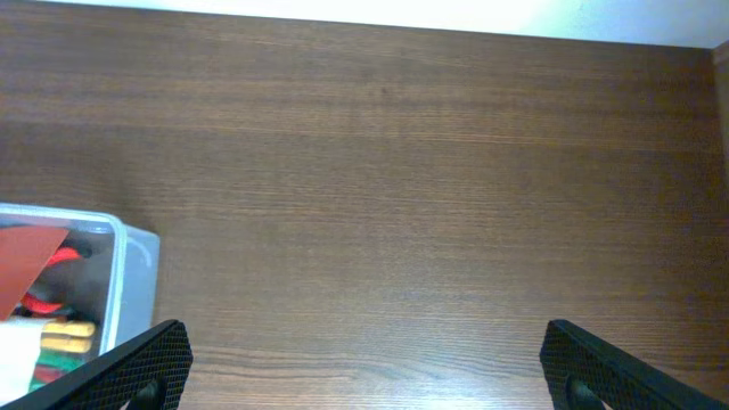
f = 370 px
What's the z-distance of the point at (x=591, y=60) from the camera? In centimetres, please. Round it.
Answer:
49 centimetres
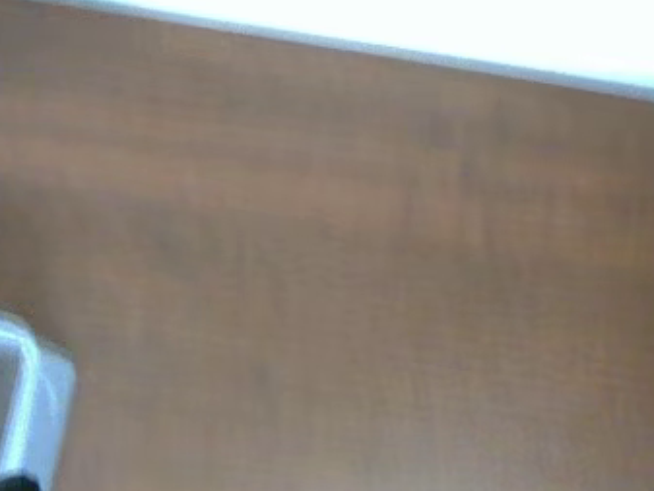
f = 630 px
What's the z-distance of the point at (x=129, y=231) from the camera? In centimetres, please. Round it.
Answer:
45 centimetres
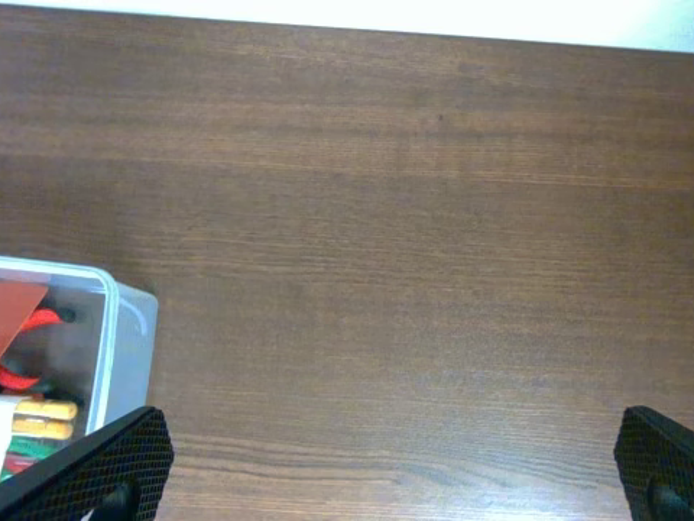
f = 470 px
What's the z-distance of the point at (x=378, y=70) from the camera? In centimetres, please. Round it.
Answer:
46 centimetres
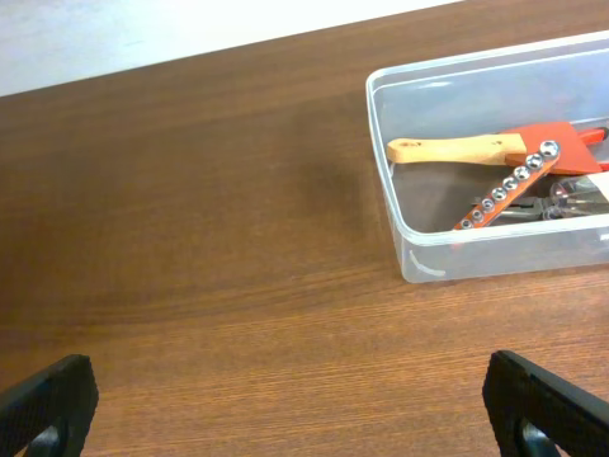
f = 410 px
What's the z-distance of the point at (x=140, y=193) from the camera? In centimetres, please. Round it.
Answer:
47 centimetres
